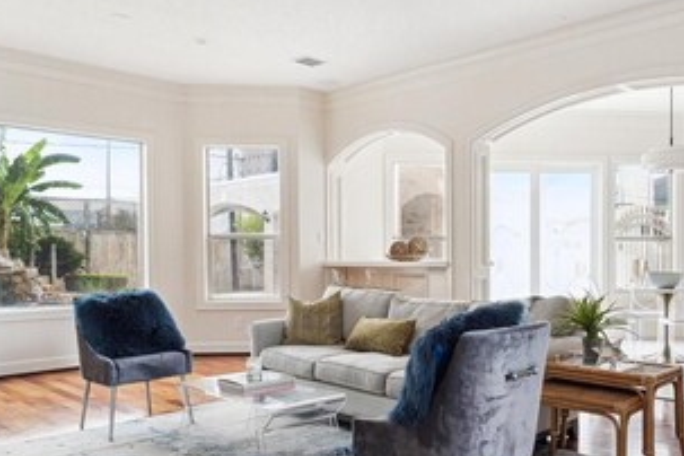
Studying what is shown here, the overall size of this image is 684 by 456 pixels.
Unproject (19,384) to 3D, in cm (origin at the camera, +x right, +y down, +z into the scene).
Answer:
(-283, 142, 643)

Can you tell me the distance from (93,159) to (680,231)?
707 centimetres

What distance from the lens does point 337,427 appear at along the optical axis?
4.47 meters

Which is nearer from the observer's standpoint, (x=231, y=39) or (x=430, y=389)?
(x=430, y=389)

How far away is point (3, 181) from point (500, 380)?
19.9 ft

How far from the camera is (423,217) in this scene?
28.3 feet

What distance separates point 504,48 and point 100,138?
4266 millimetres

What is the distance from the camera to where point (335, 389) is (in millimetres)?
4285

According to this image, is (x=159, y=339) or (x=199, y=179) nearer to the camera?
(x=159, y=339)

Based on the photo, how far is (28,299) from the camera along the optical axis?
7179 millimetres

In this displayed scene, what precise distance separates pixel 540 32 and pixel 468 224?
1.85 metres

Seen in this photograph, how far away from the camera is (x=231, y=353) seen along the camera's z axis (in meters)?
7.81

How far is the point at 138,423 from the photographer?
4.81 m

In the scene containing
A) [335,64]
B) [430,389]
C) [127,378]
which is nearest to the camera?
[430,389]

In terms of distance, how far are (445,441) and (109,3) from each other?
4.42 metres

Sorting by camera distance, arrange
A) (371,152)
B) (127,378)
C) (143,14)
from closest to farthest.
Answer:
1. (127,378)
2. (143,14)
3. (371,152)

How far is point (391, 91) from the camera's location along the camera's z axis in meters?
7.34

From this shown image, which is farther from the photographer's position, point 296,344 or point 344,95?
point 344,95

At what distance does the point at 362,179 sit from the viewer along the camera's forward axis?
8594 mm

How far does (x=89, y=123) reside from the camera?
24.2ft

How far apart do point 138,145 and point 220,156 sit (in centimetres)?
85

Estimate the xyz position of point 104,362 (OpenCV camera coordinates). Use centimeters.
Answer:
(-148, 87, 452)

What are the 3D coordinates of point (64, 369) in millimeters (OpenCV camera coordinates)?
(-2708, 1428, 7116)
